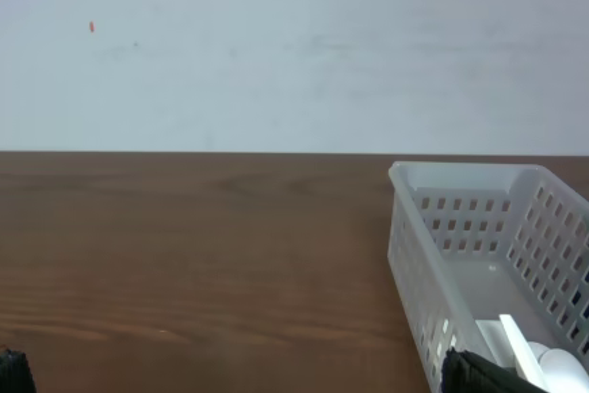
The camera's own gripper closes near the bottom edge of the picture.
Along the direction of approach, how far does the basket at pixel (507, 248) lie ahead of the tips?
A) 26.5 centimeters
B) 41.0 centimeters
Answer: A
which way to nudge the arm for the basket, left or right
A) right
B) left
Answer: A
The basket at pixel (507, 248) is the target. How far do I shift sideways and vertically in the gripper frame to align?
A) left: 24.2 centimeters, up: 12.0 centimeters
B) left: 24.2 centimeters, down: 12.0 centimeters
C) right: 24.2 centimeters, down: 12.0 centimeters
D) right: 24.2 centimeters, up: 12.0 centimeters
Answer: C
